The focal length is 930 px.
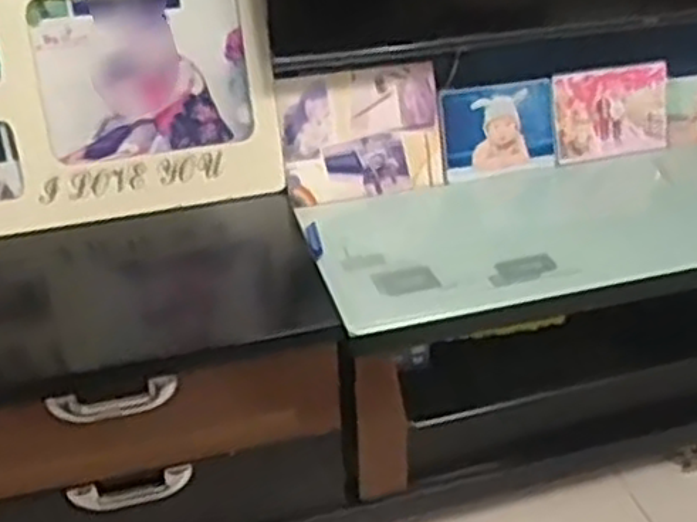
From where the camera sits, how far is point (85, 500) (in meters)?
1.098

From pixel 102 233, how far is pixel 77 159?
0.116 m

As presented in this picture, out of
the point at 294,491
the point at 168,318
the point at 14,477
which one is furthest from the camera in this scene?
the point at 168,318

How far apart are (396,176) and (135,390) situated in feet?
1.611

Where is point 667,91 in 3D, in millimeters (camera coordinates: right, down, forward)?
(482, -256, 1360)

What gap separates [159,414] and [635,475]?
0.671 meters

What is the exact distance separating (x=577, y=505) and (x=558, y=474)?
0.048 m

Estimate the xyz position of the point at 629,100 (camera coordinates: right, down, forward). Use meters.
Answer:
(0.418, -0.239, 1.344)

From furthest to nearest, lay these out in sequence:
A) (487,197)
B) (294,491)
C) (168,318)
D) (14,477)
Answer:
1. (168,318)
2. (487,197)
3. (294,491)
4. (14,477)

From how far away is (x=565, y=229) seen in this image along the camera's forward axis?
1409 mm

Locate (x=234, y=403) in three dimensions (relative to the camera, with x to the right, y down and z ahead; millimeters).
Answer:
(-129, 162, 1086)

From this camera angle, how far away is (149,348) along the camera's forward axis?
1.478 meters

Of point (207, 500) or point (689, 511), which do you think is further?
point (689, 511)

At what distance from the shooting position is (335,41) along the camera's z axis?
287.1cm

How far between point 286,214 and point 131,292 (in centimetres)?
27.4

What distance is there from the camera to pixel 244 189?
1307 mm

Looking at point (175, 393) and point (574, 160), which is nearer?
point (175, 393)

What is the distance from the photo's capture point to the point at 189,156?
4.192 feet

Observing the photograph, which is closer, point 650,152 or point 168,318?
point 650,152

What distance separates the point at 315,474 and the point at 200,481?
0.470ft

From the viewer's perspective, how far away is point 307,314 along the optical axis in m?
1.392

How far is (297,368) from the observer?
1079mm

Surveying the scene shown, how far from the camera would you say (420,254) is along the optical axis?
4.472 feet
